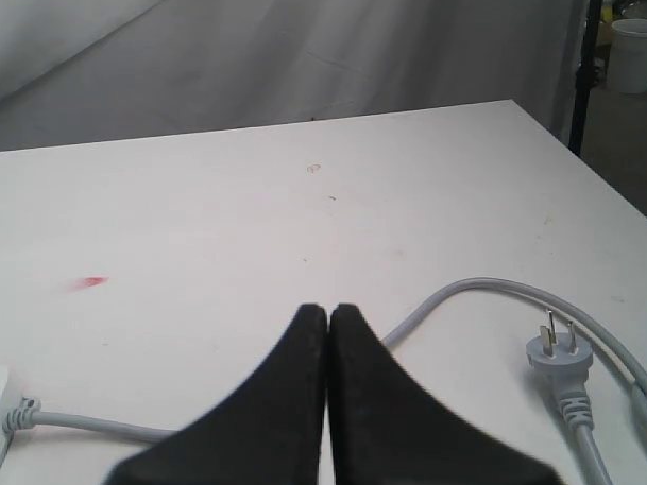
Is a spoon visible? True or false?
False.
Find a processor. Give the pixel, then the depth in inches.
No processor in this image.
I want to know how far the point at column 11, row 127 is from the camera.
36.6 inches.
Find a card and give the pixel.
Not in this picture.
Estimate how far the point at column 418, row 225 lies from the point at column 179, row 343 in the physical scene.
8.9 inches.
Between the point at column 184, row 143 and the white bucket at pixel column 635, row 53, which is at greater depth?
The white bucket at pixel column 635, row 53.
